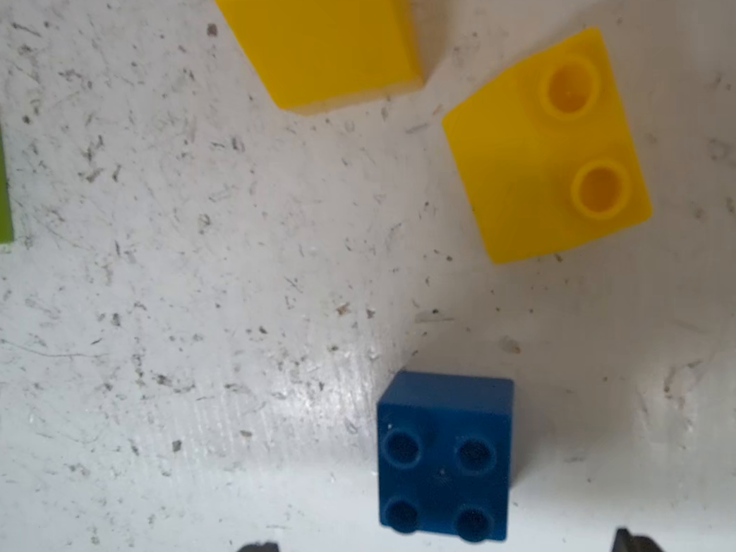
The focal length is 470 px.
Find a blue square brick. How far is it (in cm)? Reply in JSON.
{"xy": [443, 416], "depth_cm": 11.0}
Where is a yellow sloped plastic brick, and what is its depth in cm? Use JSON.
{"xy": [542, 145], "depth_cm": 8.6}
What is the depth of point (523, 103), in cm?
8.5
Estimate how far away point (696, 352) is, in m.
0.118
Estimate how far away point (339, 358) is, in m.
0.133
